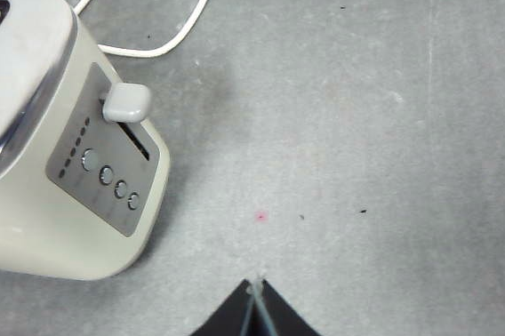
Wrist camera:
**Would turning the camera to the left make the button at (89,159) drift toward the edge of the frame?**
no

**Relative to the toaster at (69,170), is the camera's pointing error a leftward one?**
no

**Relative to the gripper in the camera image, which side does the toaster at (69,170) occupy, left or right?**
left

